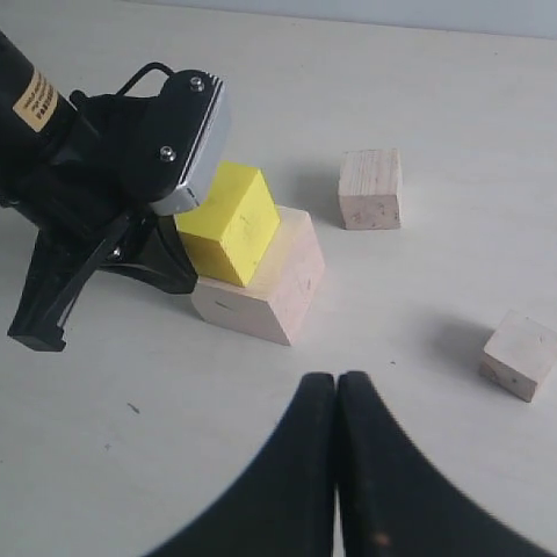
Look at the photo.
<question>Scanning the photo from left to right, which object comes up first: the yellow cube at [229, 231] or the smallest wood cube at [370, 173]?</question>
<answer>the yellow cube</answer>
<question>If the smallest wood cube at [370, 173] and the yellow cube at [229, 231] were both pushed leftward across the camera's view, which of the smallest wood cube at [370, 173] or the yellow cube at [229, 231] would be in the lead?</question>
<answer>the yellow cube</answer>
